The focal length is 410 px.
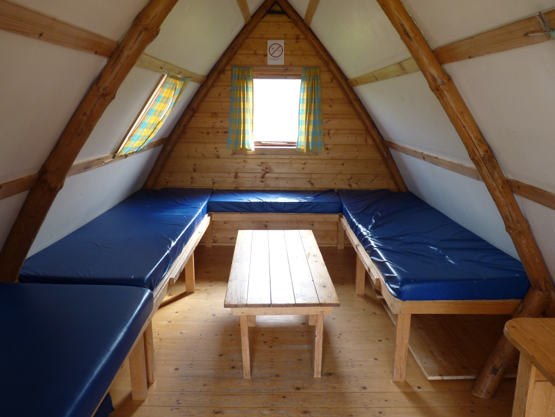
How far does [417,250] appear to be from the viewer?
109 inches

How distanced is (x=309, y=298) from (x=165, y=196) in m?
2.39

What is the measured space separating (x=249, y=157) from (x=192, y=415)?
2956 millimetres

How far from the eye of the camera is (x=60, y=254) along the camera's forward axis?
253 centimetres

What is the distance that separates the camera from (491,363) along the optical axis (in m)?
2.23

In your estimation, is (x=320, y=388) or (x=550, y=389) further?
(x=320, y=388)

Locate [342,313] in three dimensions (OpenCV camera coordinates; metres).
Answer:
(0.50, 0.81, 3.15)

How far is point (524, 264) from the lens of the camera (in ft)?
7.43

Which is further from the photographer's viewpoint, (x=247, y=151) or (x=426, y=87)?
(x=247, y=151)

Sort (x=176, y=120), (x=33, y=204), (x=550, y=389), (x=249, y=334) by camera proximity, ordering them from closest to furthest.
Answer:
(x=550, y=389)
(x=33, y=204)
(x=249, y=334)
(x=176, y=120)

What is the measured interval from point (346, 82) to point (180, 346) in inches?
119

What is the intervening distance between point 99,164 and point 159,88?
0.73 meters

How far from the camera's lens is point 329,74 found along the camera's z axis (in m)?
4.37

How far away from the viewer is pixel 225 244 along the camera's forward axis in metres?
4.65

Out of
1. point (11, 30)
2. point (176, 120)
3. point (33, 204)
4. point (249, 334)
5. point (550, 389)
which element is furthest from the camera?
point (176, 120)

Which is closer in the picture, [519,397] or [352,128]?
[519,397]

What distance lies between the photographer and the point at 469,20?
69.2 inches

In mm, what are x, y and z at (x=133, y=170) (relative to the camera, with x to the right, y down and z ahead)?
(-1353, -353, 3822)

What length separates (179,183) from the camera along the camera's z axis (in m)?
4.60

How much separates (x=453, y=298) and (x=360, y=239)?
1026mm

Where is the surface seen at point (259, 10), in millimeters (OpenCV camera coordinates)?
(-181, -1978, 4074)

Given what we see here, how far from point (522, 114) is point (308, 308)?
1.40 meters

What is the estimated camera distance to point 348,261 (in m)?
4.24
